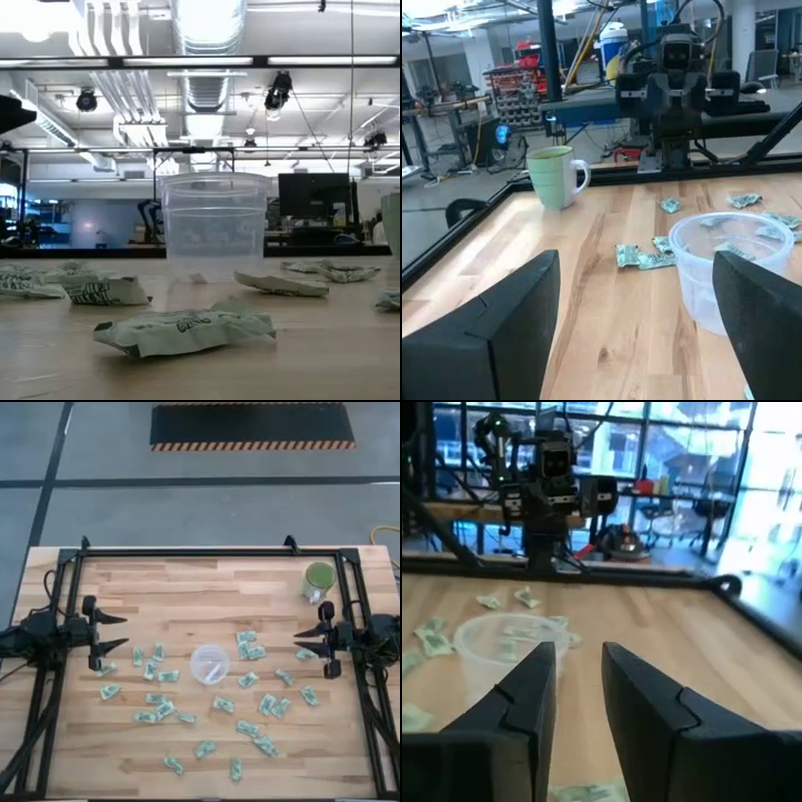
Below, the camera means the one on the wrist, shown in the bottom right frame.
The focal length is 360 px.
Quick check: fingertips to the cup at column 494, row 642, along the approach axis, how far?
23.9 cm.
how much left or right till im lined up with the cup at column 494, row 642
7.0 cm left.
